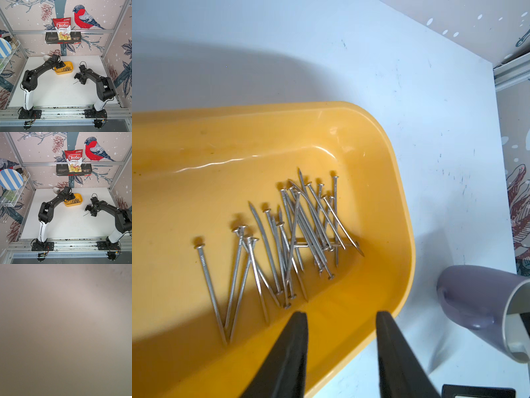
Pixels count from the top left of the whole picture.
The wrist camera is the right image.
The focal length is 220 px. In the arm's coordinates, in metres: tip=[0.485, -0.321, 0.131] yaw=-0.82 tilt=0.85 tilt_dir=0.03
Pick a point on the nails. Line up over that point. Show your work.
Nails: pixel (293, 240)
Spot straight below the gripper: (264, 275)
Error right in the image ≈ 0.022 m
Error up in the image ≈ 0.026 m
Image right, in the arm's axes = (cos(yaw), sin(yaw)) = (cos(-0.82), sin(-0.82)) = (0.682, -0.731)
Image up, in the arm's axes = (-sin(yaw), cos(yaw)) = (0.731, 0.682)
Move = error right × image right + error up × image up = 0.022 × (0.682, -0.731) + 0.026 × (0.731, 0.682) = (0.034, 0.002) m
Target = tip + move = (0.485, -0.321) + (0.034, 0.002) = (0.519, -0.319) m
Distance to move = √(0.034² + 0.002²) = 0.034 m
Already lined up (within 0.02 m)? 0.034 ≥ 0.02, so no
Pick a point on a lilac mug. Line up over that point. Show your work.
Lilac mug: pixel (474, 299)
Spot straight below the gripper: (264, 275)
Error right in the image ≈ 0.227 m
Error up in the image ≈ -0.042 m
Image right, in the arm's axes = (cos(yaw), sin(yaw)) = (cos(-0.82), sin(-0.82)) = (0.682, -0.731)
Image up, in the arm's axes = (-sin(yaw), cos(yaw)) = (0.731, 0.682)
Move = error right × image right + error up × image up = 0.227 × (0.682, -0.731) + (-0.042) × (0.731, 0.682) = (0.124, -0.195) m
Target = tip + move = (0.485, -0.321) + (0.124, -0.195) = (0.609, -0.516) m
Distance to move = √(0.124² + (-0.195)²) = 0.231 m
Already lined up (within 0.02 m)? 0.231 ≥ 0.02, so no
